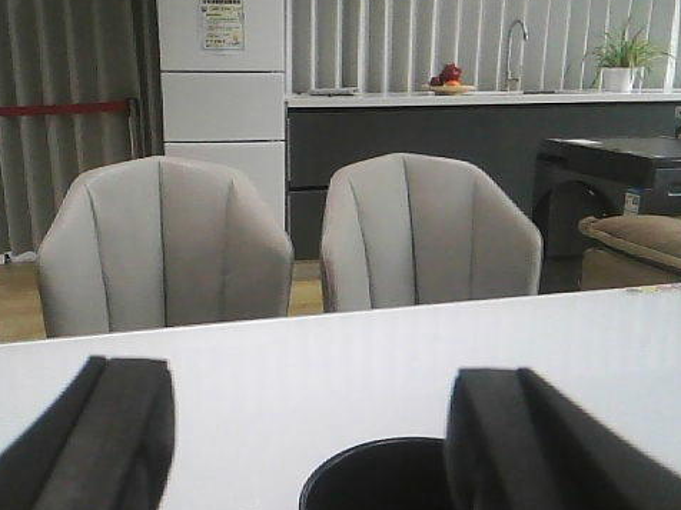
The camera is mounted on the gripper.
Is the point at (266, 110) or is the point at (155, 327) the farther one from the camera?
the point at (266, 110)
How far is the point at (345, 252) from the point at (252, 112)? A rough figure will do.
6 feet
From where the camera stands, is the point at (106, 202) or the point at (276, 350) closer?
the point at (276, 350)
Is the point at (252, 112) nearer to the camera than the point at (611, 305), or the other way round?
the point at (611, 305)
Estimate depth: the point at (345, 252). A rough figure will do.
5 feet
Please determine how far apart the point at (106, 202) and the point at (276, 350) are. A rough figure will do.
2 feet
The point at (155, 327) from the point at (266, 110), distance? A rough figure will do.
6 feet
